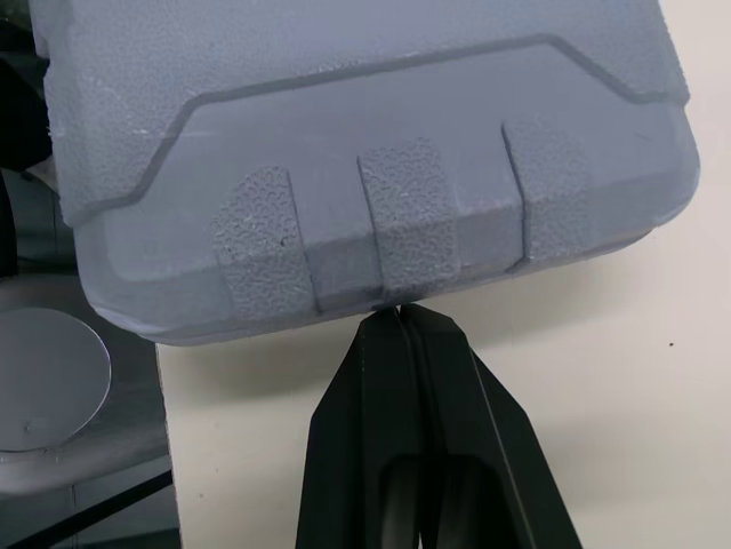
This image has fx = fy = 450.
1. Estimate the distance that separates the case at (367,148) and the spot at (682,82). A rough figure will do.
6 cm
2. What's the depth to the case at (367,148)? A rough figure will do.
7 cm
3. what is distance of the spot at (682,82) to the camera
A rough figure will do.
8 cm
